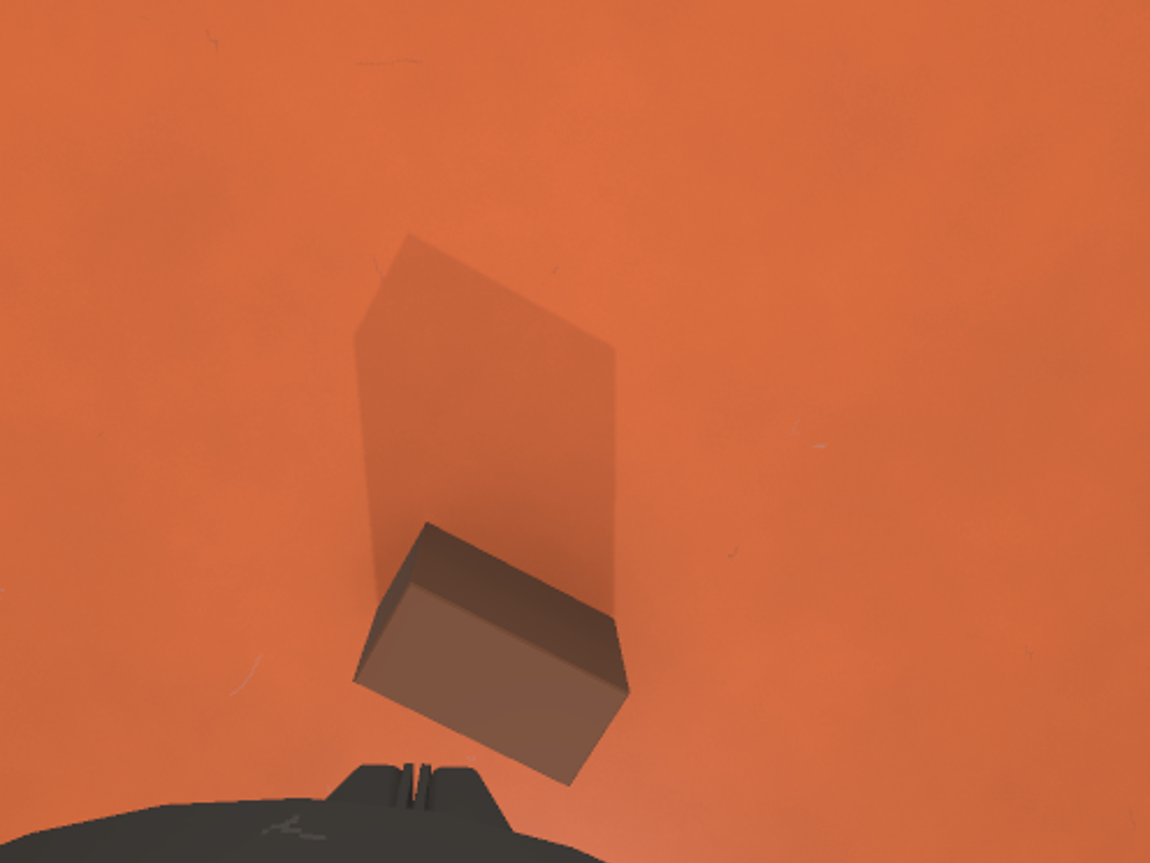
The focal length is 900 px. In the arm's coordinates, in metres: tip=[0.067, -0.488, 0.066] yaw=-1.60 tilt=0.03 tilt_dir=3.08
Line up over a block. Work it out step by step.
Block: at (495, 655)
Spot straight below the gripper: (471, 476)
Offset right in the picture: about 0.008 m
Offset up in the picture: about -0.029 m
Picture right, in the arm's axes = (cos(yaw), sin(yaw)) = (cos(-1.60), sin(-1.60)) = (-0.029, -1.000)
Picture up, in the arm's axes = (-sin(yaw), cos(yaw)) = (1.000, -0.029)
Move = offset right * picture right + offset up * picture up = 0.008 * (-0.029, -1.000) + (-0.029) * (1.000, -0.029) = (-0.029, -0.007) m
Target = tip + move = (0.067, -0.488) + (-0.029, -0.007) = (0.038, -0.495) m
Distance to move = sqrt((-0.029)^2 + (-0.007)^2) = 0.030 m
Lined up to begin with (within 0.02 m)? 0.030 >= 0.02, so no
